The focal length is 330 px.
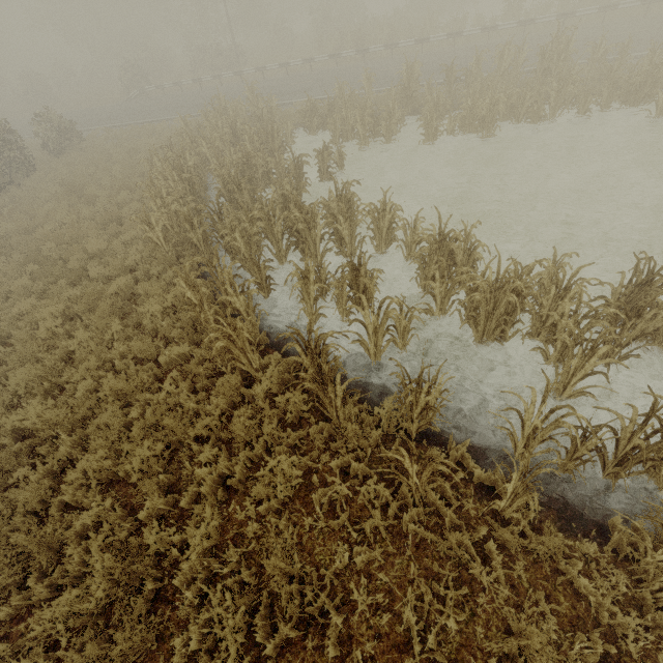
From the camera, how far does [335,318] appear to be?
7.55m

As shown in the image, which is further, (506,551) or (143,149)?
(143,149)

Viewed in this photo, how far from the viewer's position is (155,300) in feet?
26.3

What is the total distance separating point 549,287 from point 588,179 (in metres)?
7.85

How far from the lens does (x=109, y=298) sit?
29.0 feet

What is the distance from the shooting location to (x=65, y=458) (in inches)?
225

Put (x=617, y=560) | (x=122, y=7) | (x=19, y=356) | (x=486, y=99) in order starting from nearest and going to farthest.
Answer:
(x=617, y=560), (x=19, y=356), (x=486, y=99), (x=122, y=7)

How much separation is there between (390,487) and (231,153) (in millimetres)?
12745

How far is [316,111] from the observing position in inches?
612

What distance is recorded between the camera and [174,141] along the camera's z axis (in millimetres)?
16141

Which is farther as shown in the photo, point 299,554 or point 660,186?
point 660,186

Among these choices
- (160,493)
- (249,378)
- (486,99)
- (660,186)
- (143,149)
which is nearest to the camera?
(160,493)

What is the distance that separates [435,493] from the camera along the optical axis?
459 cm

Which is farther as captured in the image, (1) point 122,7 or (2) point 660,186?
(1) point 122,7

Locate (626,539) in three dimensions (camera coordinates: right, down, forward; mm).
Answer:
(3322, 2341, 3736)

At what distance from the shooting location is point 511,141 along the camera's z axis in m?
13.0

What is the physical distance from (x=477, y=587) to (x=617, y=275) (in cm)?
730

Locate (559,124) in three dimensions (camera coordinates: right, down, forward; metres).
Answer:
(9.08, -8.21, 13.17)

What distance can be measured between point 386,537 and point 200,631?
2.45m

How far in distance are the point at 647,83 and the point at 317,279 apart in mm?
13717

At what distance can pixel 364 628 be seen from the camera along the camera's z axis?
3.79 meters

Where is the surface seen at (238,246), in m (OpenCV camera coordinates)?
(-2.29, -2.11, 8.19)

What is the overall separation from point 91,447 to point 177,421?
1.33 meters
